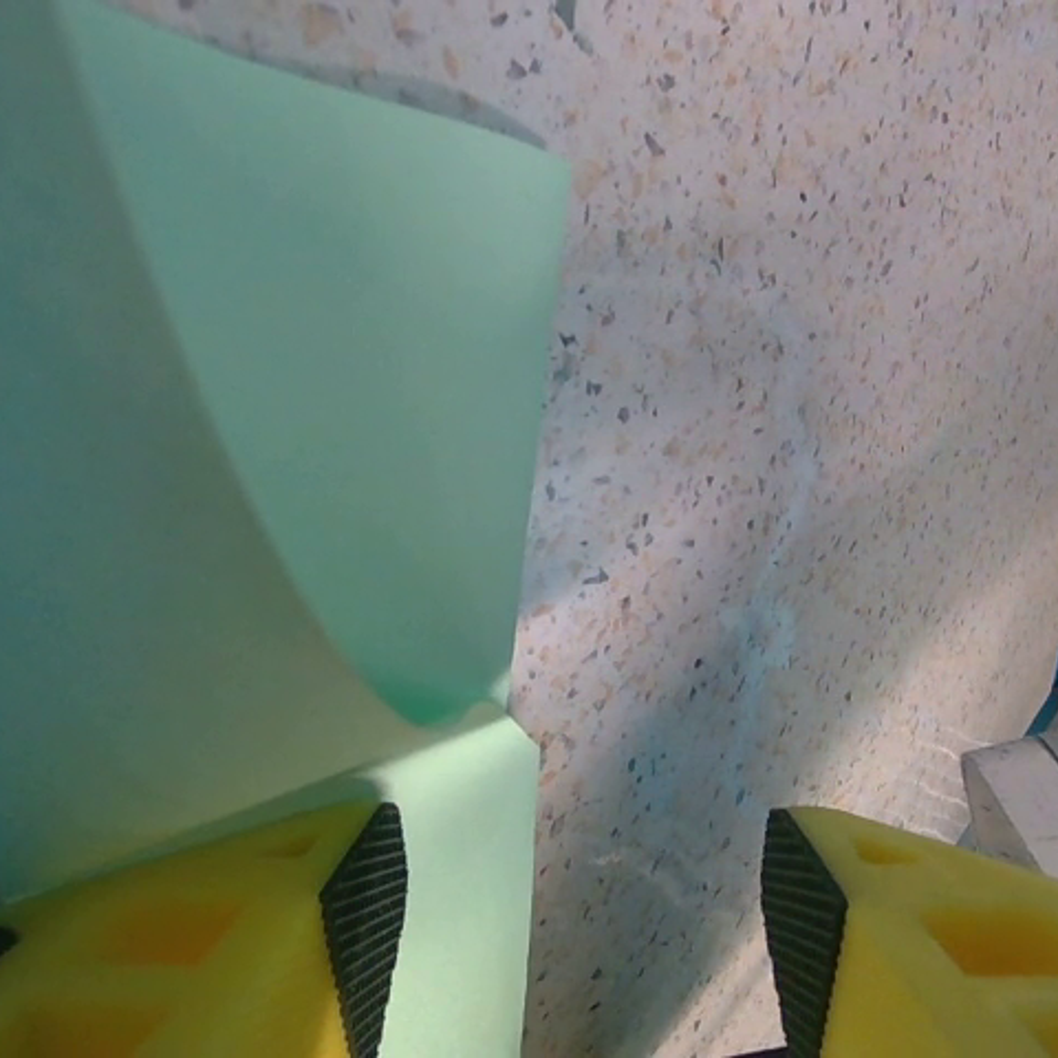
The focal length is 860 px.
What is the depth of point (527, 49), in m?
0.087
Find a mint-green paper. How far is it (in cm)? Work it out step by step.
Position in the image: (221, 314)
Opposite edges: (216, 51), (216, 823)
Span in pixels = 823 − 51 = 772 px
True span ≈ 6.6 cm
Depth = focal length × true span / span in pixels = 860 × 6.6 / 772 = 7.4 cm
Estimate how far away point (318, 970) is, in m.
0.068
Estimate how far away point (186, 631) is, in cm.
7.4
